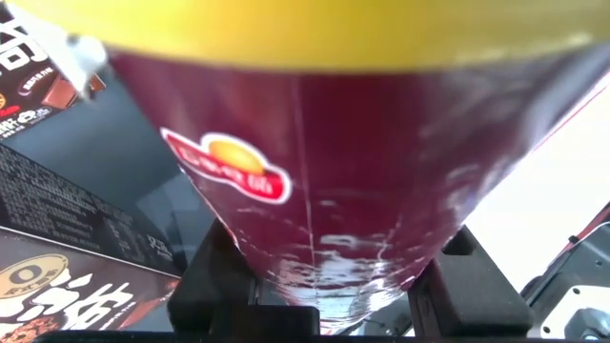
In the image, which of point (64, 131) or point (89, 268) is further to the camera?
point (64, 131)

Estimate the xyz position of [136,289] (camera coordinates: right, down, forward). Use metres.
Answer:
(-0.088, 0.061, 0.160)

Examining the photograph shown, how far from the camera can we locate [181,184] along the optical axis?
0.802 ft

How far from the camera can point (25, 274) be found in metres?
0.095

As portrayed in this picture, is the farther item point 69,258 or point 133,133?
point 133,133

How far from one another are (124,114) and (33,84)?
0.211 feet

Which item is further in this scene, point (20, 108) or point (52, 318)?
point (20, 108)

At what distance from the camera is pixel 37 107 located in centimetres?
25.3

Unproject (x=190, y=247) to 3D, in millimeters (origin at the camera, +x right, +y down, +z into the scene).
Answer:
(-83, 55, 224)

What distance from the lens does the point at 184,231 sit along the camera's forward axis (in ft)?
0.749

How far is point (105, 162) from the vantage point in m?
0.248

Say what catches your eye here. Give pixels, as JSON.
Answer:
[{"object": "can", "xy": [334, 172]}]

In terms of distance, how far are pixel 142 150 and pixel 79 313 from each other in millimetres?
148

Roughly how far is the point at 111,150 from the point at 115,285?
0.491ft

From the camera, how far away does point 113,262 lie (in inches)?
4.97

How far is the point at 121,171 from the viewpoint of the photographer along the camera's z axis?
245 mm

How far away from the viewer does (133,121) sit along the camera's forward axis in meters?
0.265
